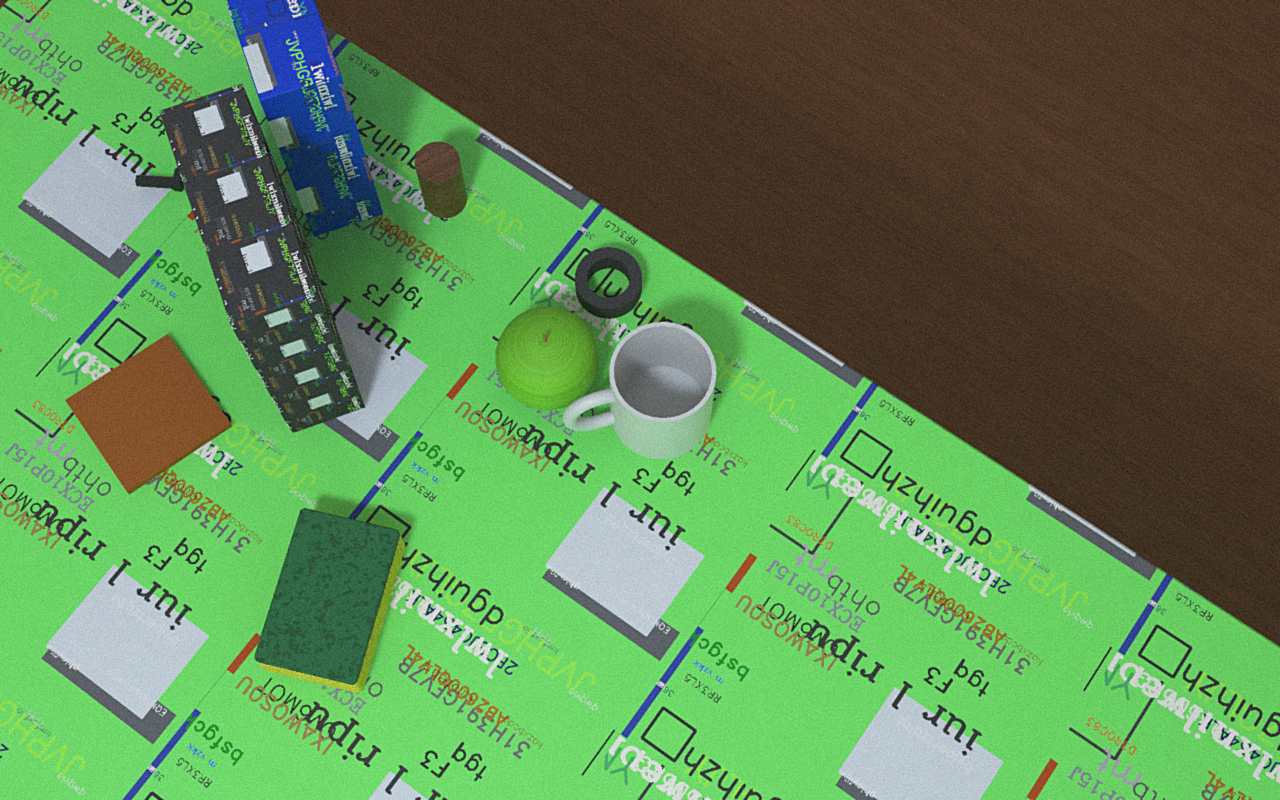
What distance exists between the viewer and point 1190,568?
212.2 centimetres

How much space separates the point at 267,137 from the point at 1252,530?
1.34 meters

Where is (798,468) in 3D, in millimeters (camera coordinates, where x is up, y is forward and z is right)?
(-50, 1276, 115)

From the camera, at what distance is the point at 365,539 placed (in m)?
1.22

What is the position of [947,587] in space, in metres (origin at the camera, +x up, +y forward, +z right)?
(-0.133, 1.246, 0.218)

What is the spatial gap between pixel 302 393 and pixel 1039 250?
1296mm

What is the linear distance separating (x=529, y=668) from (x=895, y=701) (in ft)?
0.84

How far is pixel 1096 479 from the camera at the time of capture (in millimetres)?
2159

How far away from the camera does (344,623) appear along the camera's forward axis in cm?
119.9

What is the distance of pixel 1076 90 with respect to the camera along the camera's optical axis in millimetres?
2343

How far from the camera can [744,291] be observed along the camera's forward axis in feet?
7.36

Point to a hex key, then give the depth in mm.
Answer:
(161,181), 1342 mm

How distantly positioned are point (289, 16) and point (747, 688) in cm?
55.1

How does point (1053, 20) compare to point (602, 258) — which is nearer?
point (602, 258)

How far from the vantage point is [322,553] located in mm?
1215

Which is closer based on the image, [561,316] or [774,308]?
[561,316]

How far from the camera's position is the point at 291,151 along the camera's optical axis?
1.21 meters
